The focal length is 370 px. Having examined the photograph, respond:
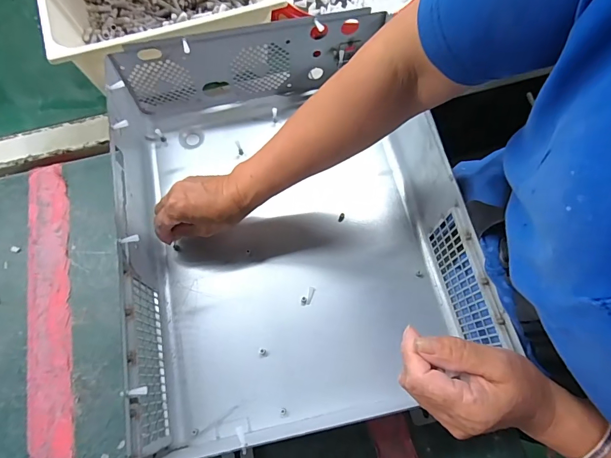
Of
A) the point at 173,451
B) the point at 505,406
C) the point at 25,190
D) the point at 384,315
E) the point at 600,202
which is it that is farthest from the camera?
the point at 25,190

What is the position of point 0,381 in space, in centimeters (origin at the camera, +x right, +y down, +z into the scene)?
(-32.3, 16.2, 38.3)

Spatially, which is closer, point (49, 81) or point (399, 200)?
point (399, 200)

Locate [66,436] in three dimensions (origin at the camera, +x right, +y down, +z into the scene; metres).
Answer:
(-0.245, 0.212, 0.368)

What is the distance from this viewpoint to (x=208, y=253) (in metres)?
0.444

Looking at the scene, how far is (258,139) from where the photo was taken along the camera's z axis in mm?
513

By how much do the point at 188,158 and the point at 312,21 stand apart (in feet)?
0.736

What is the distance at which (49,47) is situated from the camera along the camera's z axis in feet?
1.373

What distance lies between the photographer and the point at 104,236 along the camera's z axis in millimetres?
450

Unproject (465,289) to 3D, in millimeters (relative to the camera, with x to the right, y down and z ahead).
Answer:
(159, 61, 373)

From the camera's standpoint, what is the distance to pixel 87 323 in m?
0.412

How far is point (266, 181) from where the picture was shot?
36.8cm

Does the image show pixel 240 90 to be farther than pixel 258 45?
Yes

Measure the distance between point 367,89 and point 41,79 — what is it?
493mm

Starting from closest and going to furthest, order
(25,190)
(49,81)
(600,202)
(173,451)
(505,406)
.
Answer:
(600,202) → (505,406) → (173,451) → (25,190) → (49,81)

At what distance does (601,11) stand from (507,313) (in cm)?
22.3

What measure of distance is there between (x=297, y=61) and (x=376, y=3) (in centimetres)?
21.6

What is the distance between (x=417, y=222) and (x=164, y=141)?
342 millimetres

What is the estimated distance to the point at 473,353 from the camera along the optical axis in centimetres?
23.9

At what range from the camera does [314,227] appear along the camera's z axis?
0.463 meters

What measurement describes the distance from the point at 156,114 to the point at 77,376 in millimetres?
333

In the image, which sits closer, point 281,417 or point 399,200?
point 281,417

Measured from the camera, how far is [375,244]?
1.500 ft
